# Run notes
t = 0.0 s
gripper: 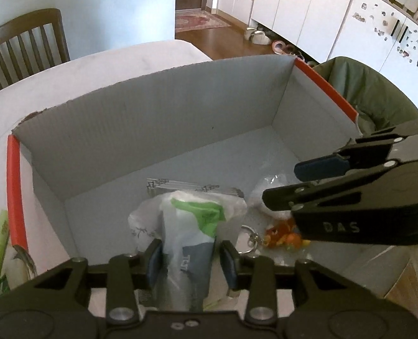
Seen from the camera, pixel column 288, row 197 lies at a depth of 16 cm.
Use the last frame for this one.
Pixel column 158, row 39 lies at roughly 111 cm from the camera.
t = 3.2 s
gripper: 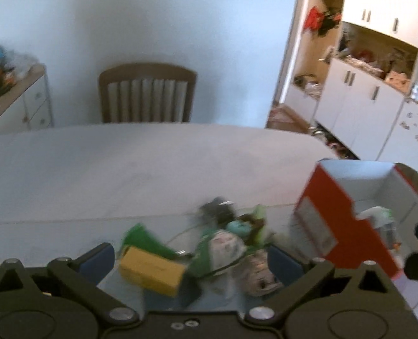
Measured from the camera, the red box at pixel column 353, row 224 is 27 cm away.
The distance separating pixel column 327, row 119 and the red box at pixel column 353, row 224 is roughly 249 cm.
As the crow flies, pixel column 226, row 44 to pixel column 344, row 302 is 128 cm.
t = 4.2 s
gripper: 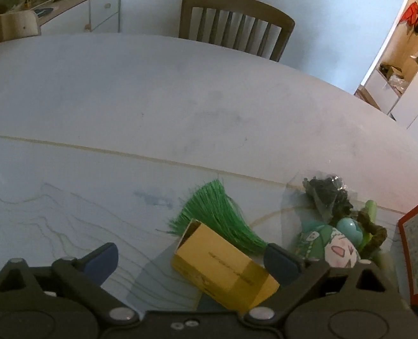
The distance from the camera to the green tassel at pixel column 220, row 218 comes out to 20 cm.
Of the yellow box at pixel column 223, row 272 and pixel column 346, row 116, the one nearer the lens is the yellow box at pixel column 223, row 272.
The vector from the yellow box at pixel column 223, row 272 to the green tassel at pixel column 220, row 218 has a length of 6 cm.
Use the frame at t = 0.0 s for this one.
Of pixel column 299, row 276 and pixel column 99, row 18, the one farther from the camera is pixel column 99, row 18.
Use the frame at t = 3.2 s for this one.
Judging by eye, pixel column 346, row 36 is 200 cm from the camera.
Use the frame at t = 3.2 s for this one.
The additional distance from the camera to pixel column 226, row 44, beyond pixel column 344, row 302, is 107 cm.
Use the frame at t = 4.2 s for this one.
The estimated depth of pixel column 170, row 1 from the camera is 86 cm.
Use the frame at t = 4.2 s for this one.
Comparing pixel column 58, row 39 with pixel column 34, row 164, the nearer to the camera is pixel column 34, row 164.
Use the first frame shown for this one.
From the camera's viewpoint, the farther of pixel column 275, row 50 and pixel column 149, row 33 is pixel column 275, row 50.
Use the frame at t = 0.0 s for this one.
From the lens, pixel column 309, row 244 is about 22 cm away.
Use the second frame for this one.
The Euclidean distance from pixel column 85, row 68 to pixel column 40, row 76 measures 23 cm.
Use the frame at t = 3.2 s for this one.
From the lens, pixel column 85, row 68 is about 98 cm away.
